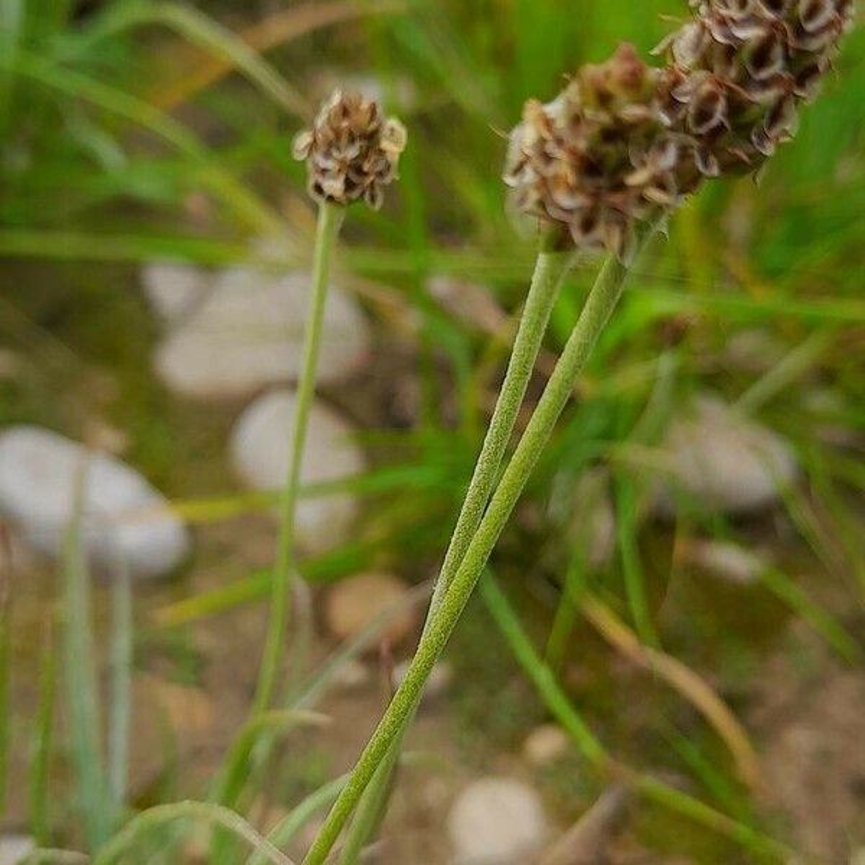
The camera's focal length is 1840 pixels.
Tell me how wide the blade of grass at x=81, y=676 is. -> ~0.4 cm
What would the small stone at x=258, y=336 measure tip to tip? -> ~4.3 cm
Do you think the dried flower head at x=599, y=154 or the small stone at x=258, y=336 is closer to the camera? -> The dried flower head
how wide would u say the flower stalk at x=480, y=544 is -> ~0.2 cm
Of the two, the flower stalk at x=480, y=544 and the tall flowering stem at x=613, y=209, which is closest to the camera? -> The tall flowering stem
